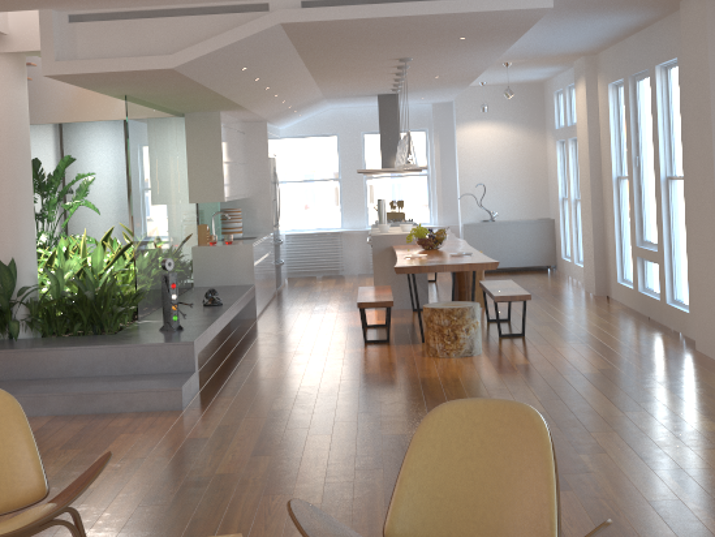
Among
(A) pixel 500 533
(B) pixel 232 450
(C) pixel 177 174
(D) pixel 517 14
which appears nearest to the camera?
(A) pixel 500 533

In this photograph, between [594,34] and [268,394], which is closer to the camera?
[268,394]

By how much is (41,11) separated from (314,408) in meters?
3.20

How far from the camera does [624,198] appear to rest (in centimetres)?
1230

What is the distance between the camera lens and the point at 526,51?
12111 millimetres

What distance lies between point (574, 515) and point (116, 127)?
9286mm

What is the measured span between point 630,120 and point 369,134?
670 centimetres

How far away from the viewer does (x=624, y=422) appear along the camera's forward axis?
22.0 feet

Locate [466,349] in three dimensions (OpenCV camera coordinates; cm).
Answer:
(87, 64, 930)

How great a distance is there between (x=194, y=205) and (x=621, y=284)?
4749 mm

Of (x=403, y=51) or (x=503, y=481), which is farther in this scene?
(x=403, y=51)

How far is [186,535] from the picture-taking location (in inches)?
196

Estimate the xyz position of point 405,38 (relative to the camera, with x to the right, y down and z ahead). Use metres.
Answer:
(0.37, -1.77, 8.82)

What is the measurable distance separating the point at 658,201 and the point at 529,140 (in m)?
6.51

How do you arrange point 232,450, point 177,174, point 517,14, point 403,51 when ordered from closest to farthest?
1. point 232,450
2. point 517,14
3. point 403,51
4. point 177,174

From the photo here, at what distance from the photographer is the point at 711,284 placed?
28.2ft

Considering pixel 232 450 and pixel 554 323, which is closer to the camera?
pixel 232 450

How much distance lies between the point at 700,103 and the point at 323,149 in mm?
9587

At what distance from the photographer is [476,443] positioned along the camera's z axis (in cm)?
376

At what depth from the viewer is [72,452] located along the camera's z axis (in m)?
6.59

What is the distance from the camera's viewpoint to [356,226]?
17597mm

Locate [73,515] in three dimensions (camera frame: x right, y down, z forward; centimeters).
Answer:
(-101, 87, 412)

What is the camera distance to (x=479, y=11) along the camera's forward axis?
24.7ft
